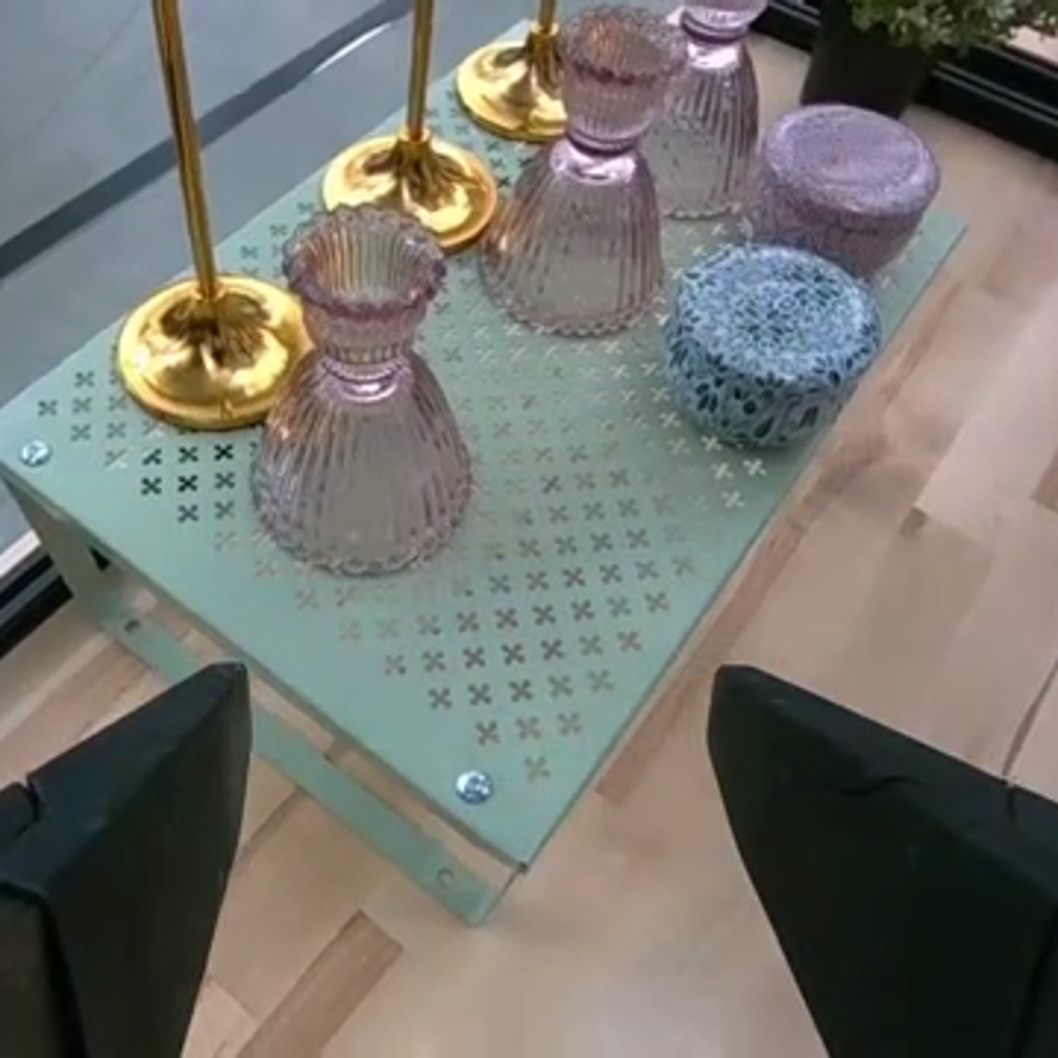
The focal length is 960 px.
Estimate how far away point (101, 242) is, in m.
1.72
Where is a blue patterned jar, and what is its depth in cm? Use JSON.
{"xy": [777, 336], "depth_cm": 28.6}
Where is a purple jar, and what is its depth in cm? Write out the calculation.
Location: (847, 180)
Opposite edges: (756, 156), (923, 214)
Size in the image = sqrt((923 - 756)**2 + (214 - 156)**2) = 177 px
Real size ~ 5.9 cm
Distance = focal length * real size / size in the image = 960 * 5.9 / 177 = 32.0 cm
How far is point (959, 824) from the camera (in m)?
0.07
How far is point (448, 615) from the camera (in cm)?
27.7
